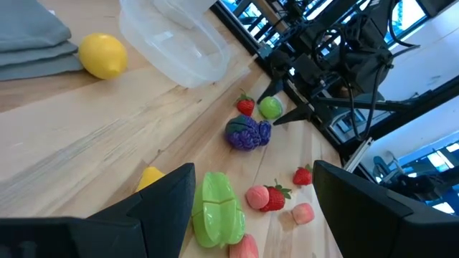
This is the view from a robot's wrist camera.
How should the jaws travel relative to themselves to get to the red strawberry at column 277, row 192, in centimetres? Answer in a sentence.

The move that takes the tool tip to the red strawberry at column 277, row 192, in its own frame, is 5.2 cm right, 12.9 cm down and 17.0 cm forward.

Does the TCP fall short of the yellow toy lemon at column 102, row 54 after 30 cm along its heading?

Nope.

The yellow toy lemon at column 102, row 54, relative to the gripper: left side or right side? Answer in a sentence.

The yellow toy lemon at column 102, row 54 is positioned to the gripper's left.

How far is the yellow toy lemon at column 102, row 54 from the tool's pointing line, up or down, in the wrist camera image, in centimetres? Answer in a sentence.

According to the wrist camera, the yellow toy lemon at column 102, row 54 sits relative to the claw's center line at 4.9 cm up.

